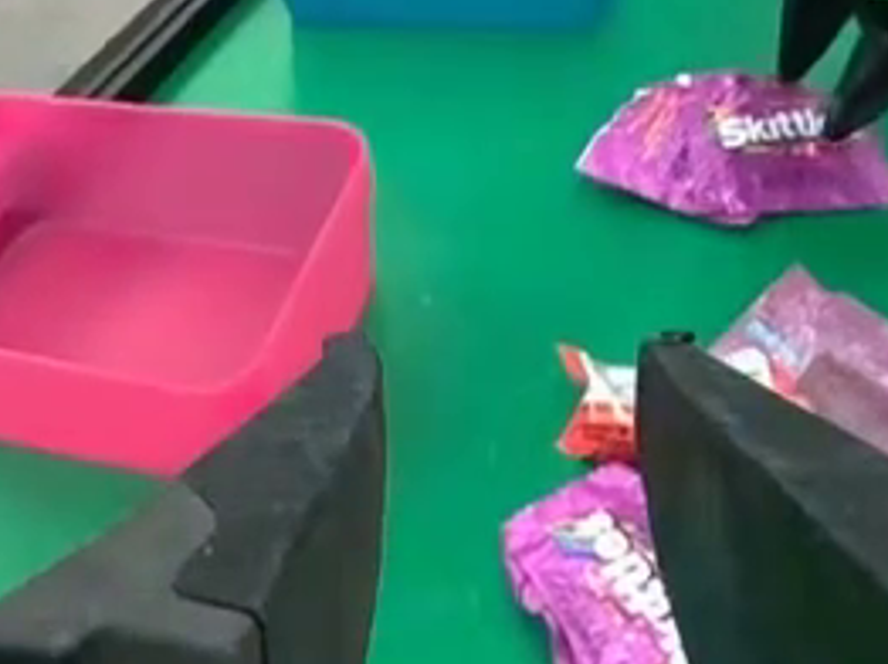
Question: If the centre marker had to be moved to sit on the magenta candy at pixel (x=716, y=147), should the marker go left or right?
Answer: right

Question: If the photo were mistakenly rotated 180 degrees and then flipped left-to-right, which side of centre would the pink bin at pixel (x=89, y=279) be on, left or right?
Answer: left

